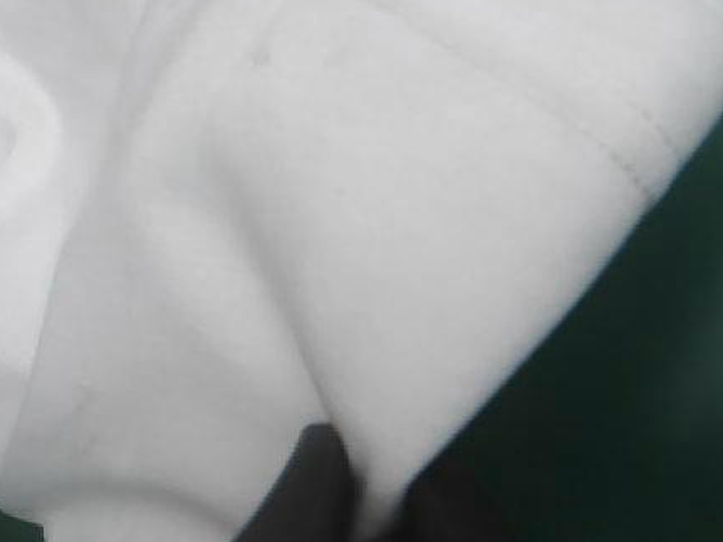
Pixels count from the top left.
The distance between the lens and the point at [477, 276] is 4 inches.
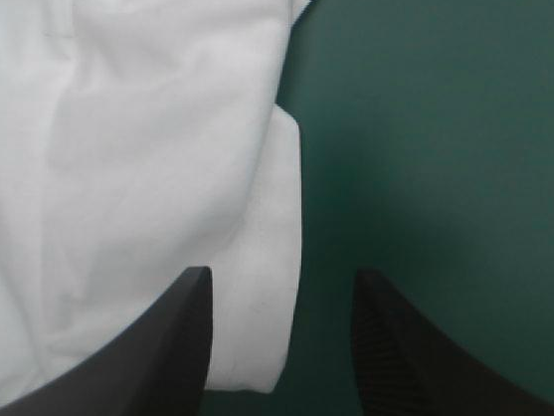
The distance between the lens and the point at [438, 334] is 4 inches.
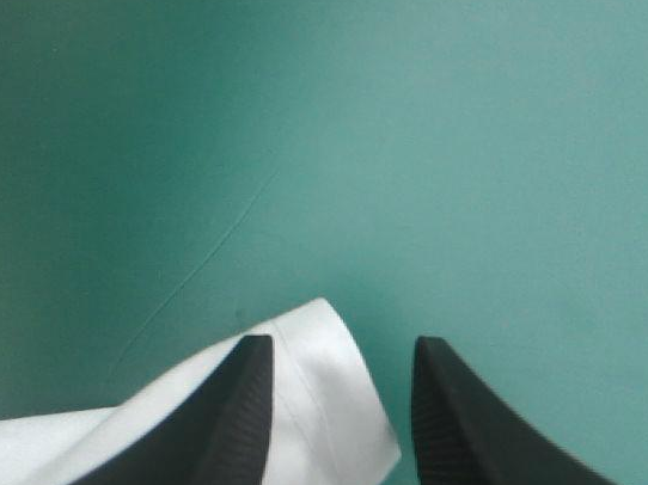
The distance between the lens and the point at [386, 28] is 8 inches.
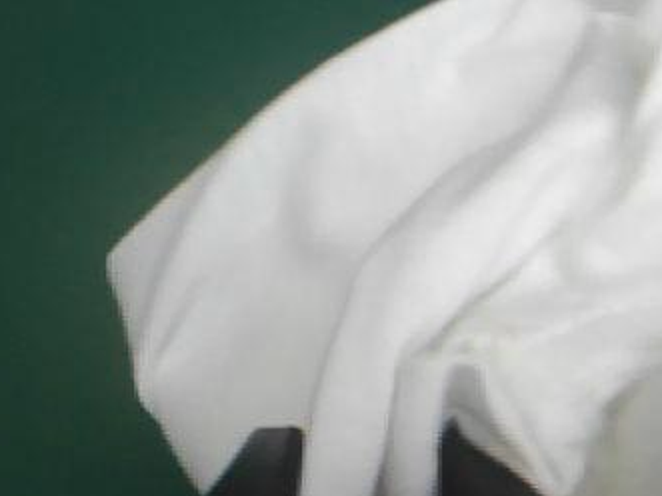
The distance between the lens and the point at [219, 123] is 9 inches.
